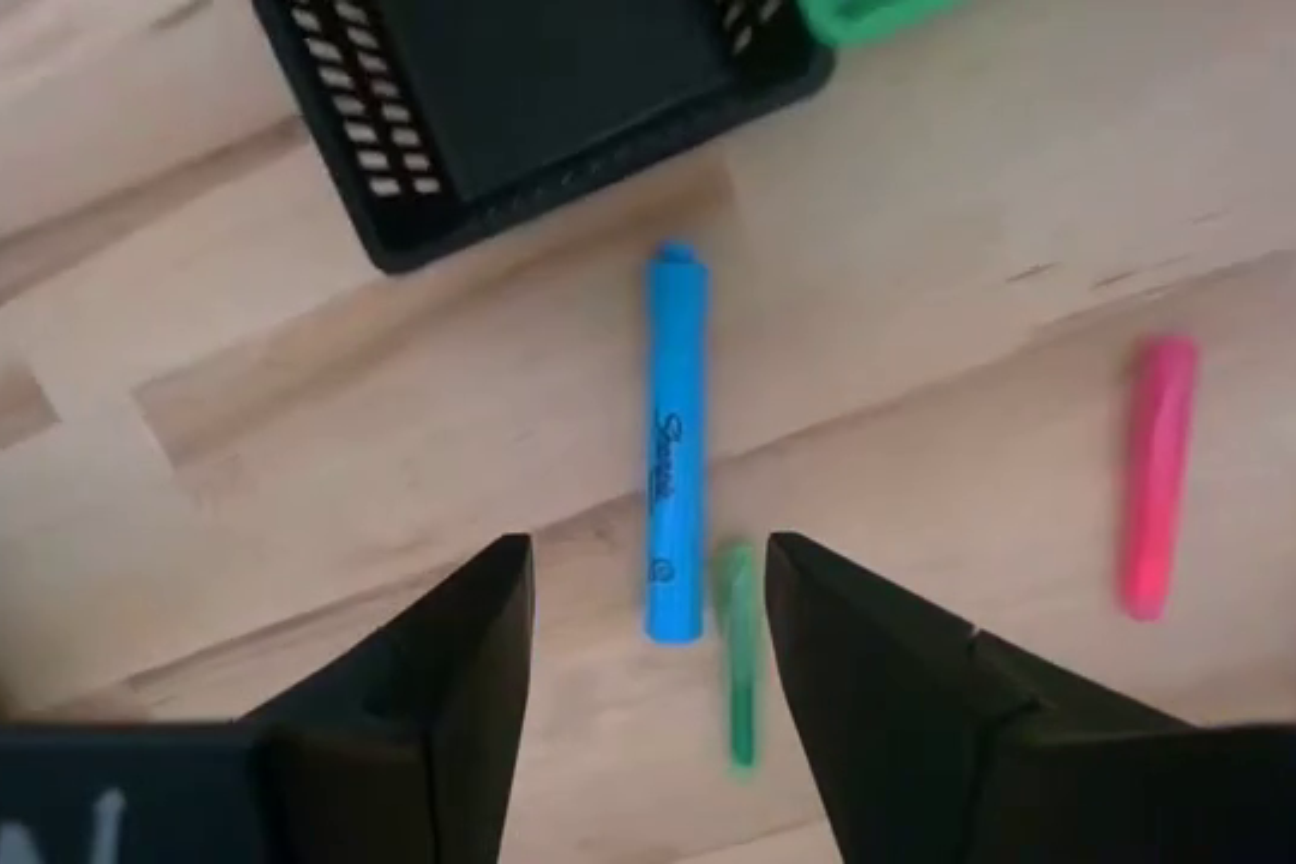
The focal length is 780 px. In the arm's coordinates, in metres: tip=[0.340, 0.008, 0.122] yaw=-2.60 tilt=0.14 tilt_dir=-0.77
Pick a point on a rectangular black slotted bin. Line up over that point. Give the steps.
Rectangular black slotted bin: pixel (490, 106)
Spot straight below the gripper: (635, 408)
Offset right in the picture ≈ -0.042 m
Offset up in the picture ≈ 0.089 m
Picture right, in the arm's axes = (cos(yaw), sin(yaw)) = (cos(-2.60), sin(-2.60)) = (-0.857, -0.516)
Picture up, in the arm's axes = (-sin(yaw), cos(yaw)) = (0.516, -0.857)
Move = offset right × picture right + offset up × picture up = -0.042 × (-0.857, -0.516) + 0.089 × (0.516, -0.857) = (0.082, -0.055) m
Goal = tip + move = (0.340, 0.008) + (0.082, -0.055) = (0.422, -0.047) m
Distance to move = √(0.082² + (-0.055)²) = 0.099 m
Lined up to begin with (within 0.02 m)? 0.099 ≥ 0.02, so no
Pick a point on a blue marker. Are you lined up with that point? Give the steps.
Blue marker: pixel (678, 274)
Spot straight below the gripper: (635, 408)
Offset right in the picture ≈ 0.011 m
Offset up in the picture ≈ 0.041 m
Picture right, in the arm's axes = (cos(yaw), sin(yaw)) = (cos(-2.60), sin(-2.60)) = (-0.857, -0.516)
Picture up, in the arm's axes = (-sin(yaw), cos(yaw)) = (0.516, -0.857)
Move = offset right × picture right + offset up × picture up = 0.011 × (-0.857, -0.516) + 0.041 × (0.516, -0.857) = (0.012, -0.041) m
Goal = tip + move = (0.340, 0.008) + (0.012, -0.041) = (0.352, -0.033) m
Distance to move = √(0.012² + (-0.041)²) = 0.043 m
Lined up (within 0.02 m)? 0.043 ≥ 0.02, so no
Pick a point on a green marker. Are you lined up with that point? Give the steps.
Green marker: pixel (735, 586)
Spot straight below the gripper: (635, 408)
Offset right in the picture ≈ 0.033 m
Offset up in the picture ≈ -0.060 m
Picture right, in the arm's axes = (cos(yaw), sin(yaw)) = (cos(-2.60), sin(-2.60)) = (-0.857, -0.516)
Picture up, in the arm's axes = (-sin(yaw), cos(yaw)) = (0.516, -0.857)
Move = offset right × picture right + offset up × picture up = 0.033 × (-0.857, -0.516) + (-0.060) × (0.516, -0.857) = (-0.059, 0.034) m
Goal = tip + move = (0.340, 0.008) + (-0.059, 0.034) = (0.281, 0.042) m
Distance to move = √((-0.059)² + 0.034²) = 0.068 m
Lined up (within 0.02 m)? 0.068 ≥ 0.02, so no
